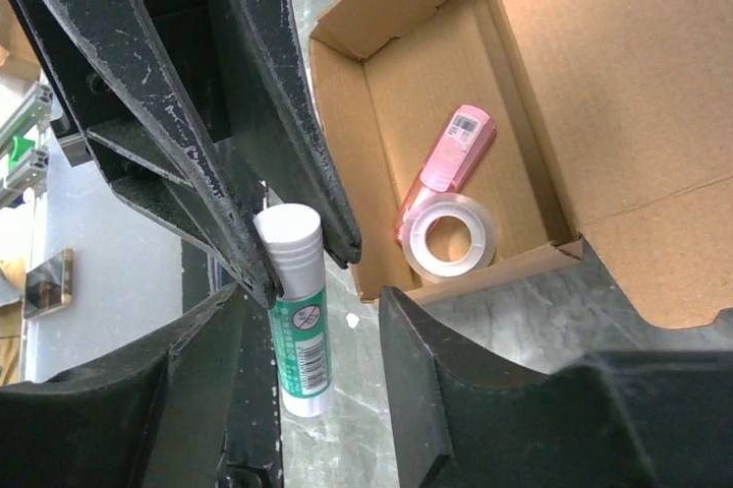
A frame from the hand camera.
To shift a zoomed-in viewing window from the white tube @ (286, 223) over to the tape roll, would the window move left or right? right
If the tape roll were put where the white tube is and the white tube where the tape roll is, would the white tube be moving toward the camera? no
Would a depth camera at this viewpoint give the white tube a lesser depth reading than the tape roll? yes
Which is horizontally closer to the image's right edge, the white tube or the tape roll? the tape roll
